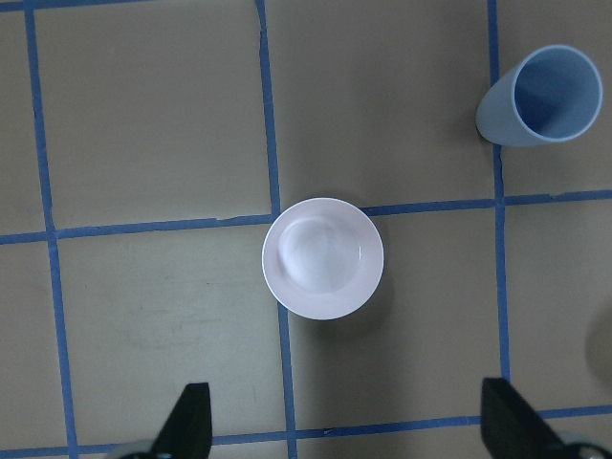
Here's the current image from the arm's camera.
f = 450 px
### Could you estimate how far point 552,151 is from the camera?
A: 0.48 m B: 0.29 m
A

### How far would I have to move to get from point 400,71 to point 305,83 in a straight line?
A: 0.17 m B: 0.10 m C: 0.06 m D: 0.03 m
B

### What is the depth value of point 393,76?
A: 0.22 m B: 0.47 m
B

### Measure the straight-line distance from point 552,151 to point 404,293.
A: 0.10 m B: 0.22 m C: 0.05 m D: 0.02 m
B

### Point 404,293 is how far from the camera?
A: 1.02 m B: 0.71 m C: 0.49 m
C

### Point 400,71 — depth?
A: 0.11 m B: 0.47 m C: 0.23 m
B

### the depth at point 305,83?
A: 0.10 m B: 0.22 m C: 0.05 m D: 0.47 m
D

